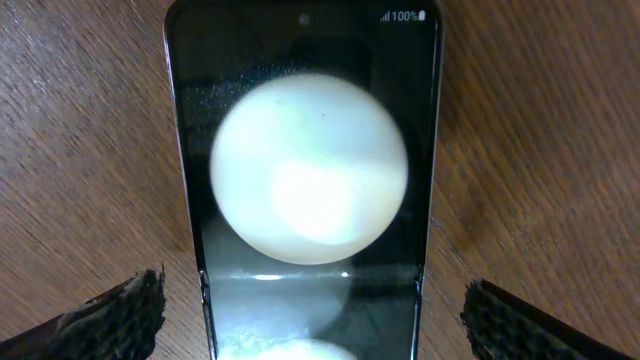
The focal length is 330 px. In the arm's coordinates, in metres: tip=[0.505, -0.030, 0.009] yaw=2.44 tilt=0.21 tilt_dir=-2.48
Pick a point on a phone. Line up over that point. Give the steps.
Phone: pixel (310, 305)
Where the gripper would land: (316, 273)
Gap right in the image ≈ -0.002 m
Gap up in the image ≈ -0.013 m
Image right, in the arm's axes = (cos(yaw), sin(yaw)) = (cos(2.44), sin(2.44)) = (-0.764, 0.645)
Image up, in the arm's axes = (-sin(yaw), cos(yaw)) = (-0.645, -0.764)
Move = gap right × image right + gap up × image up = -0.002 × (-0.764, 0.645) + (-0.013) × (-0.645, -0.764) = (0.010, 0.009) m
Goal = tip + move = (0.505, -0.030) + (0.010, 0.009) = (0.515, -0.021) m
Length of the move = √(0.010² + 0.009²) = 0.013 m
Lined up already (within 0.02 m)? 0.013 < 0.02, so yes
